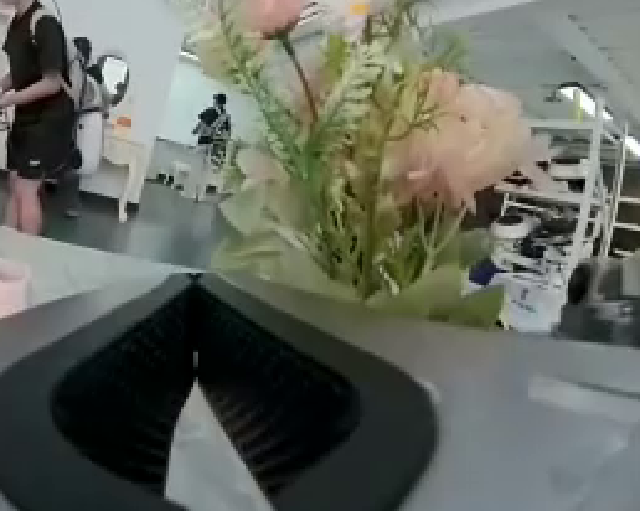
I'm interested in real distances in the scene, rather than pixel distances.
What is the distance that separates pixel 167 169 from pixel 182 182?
1.023 ft

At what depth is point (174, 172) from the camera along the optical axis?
5.500 meters

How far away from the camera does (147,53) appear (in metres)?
2.980

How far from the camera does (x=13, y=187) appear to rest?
1.354 m

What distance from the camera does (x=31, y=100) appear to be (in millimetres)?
1149

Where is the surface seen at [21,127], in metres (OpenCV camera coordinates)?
(-1.280, -0.462, 1.224)

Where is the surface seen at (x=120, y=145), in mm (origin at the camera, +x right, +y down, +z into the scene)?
(-1791, -913, 2981)

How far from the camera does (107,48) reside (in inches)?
107.09

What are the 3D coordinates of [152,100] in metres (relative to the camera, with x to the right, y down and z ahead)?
(-1.601, -1.440, 3.165)

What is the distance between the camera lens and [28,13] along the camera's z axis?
1030mm

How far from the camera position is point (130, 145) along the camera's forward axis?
302.2 centimetres

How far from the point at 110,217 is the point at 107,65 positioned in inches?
57.72

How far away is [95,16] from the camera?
99.64 inches

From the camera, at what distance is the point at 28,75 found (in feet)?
3.759
